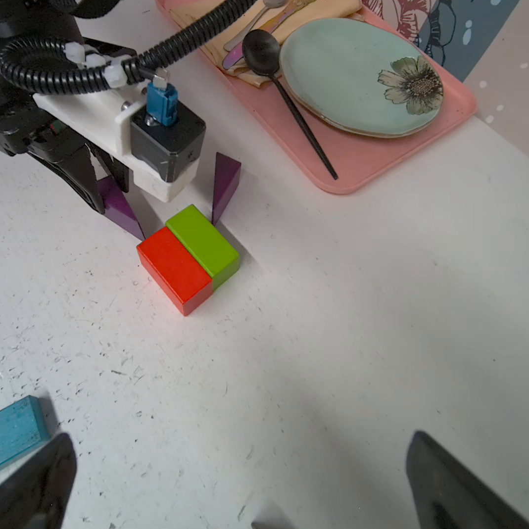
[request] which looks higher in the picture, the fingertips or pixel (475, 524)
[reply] the fingertips
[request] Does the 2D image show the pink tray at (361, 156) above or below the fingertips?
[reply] above
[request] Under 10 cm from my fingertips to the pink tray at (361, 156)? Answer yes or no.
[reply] no
